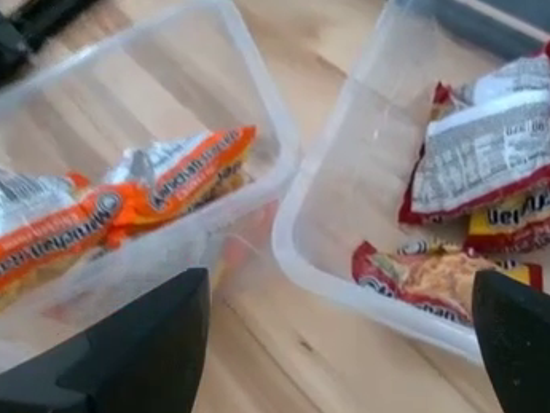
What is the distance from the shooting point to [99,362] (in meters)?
0.07

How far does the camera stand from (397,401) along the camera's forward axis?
353mm

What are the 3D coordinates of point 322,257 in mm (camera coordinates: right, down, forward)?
(28, 30, 303)

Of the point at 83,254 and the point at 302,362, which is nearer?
the point at 83,254

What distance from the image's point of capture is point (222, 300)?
430 millimetres

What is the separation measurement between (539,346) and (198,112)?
486 millimetres

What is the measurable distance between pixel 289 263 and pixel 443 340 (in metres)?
0.08

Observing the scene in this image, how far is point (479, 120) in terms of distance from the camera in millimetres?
345

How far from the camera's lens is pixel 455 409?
0.34m

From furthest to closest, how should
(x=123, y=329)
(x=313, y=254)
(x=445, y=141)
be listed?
(x=445, y=141)
(x=313, y=254)
(x=123, y=329)

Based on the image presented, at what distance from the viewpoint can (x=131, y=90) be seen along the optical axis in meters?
0.58

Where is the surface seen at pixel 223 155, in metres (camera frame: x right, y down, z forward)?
(-0.037, -0.037, 0.380)

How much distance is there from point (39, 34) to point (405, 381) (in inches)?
23.78

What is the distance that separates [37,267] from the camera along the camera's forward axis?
30.3cm

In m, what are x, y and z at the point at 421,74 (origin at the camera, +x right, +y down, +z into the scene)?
(0.110, -0.099, 0.382)

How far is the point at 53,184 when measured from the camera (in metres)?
0.31

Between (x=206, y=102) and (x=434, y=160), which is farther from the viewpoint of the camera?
(x=206, y=102)

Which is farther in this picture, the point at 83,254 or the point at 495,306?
the point at 83,254

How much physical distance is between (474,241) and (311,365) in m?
0.15

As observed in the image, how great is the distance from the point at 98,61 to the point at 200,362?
0.35 meters

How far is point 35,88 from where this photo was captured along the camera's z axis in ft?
1.32

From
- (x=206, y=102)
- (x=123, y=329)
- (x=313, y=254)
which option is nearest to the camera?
(x=123, y=329)

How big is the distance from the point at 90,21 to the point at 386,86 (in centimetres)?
48.0
